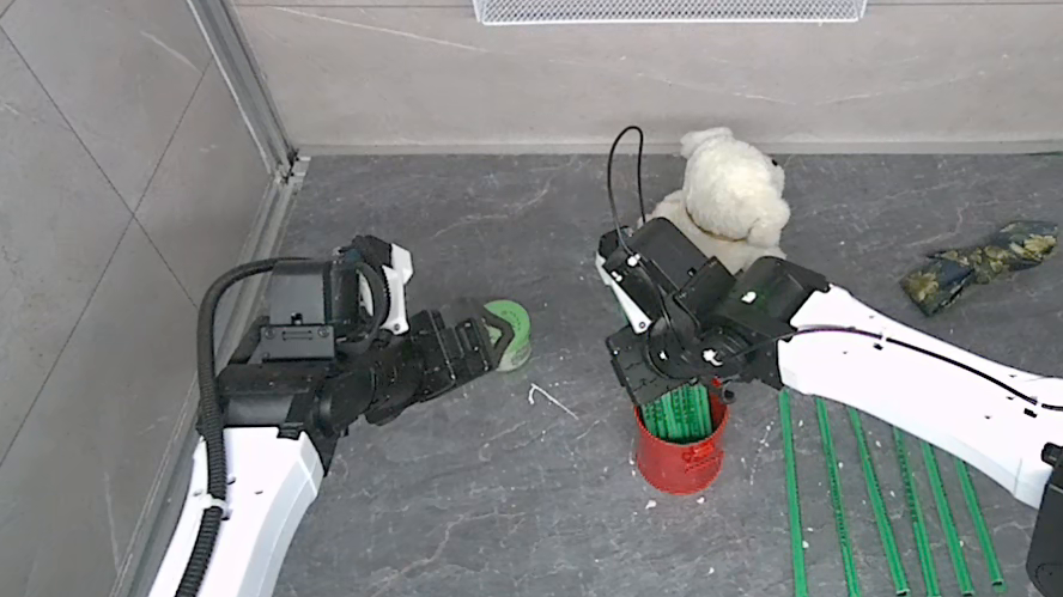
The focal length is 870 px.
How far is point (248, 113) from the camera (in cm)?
118.7
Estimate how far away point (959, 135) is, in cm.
126.3
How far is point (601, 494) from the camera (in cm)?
91.4
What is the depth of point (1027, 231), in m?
1.097
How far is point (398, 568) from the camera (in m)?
0.866
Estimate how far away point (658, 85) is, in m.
1.190
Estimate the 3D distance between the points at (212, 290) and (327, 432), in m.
0.145
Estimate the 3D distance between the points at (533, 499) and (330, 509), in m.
0.211
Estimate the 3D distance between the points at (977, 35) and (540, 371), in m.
0.694
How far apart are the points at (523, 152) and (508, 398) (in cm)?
39.8
